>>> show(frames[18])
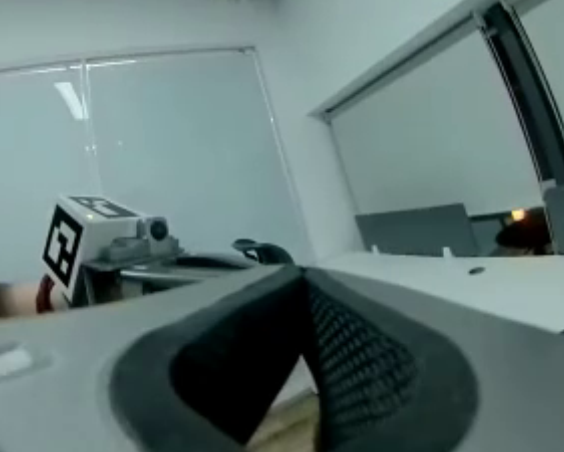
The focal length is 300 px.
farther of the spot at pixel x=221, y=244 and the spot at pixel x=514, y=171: The spot at pixel x=221, y=244
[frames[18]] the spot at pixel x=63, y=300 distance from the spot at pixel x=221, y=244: 6 feet
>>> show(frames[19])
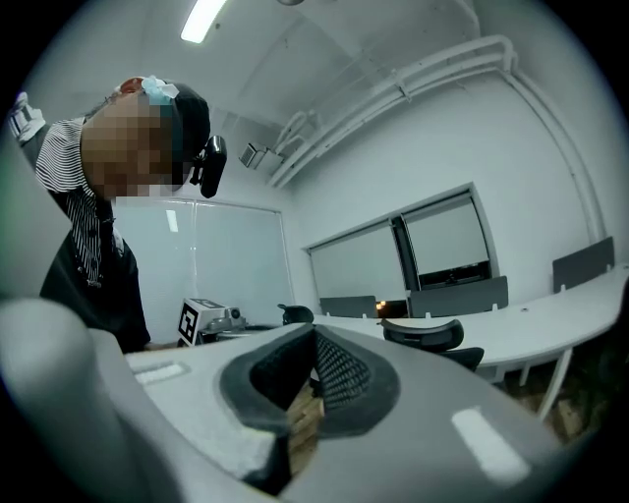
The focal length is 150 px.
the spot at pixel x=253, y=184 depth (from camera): 7 feet
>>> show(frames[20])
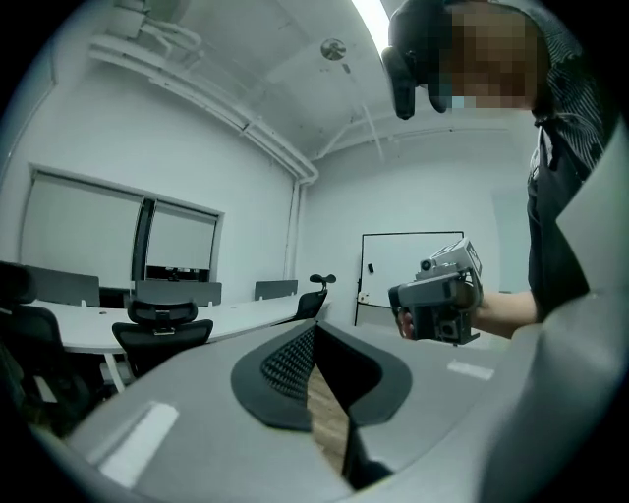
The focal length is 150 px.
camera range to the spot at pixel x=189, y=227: 4 feet
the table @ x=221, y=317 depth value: 4 feet
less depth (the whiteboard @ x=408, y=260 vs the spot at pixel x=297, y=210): The whiteboard @ x=408, y=260
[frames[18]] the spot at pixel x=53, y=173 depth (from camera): 5 feet
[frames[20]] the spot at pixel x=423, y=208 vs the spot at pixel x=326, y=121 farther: The spot at pixel x=326, y=121
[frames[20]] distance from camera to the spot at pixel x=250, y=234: 6 feet
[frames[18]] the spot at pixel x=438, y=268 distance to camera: 4 feet
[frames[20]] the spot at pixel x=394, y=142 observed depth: 6 feet
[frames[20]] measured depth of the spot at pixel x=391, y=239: 6 feet
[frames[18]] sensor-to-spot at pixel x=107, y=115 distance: 5 feet
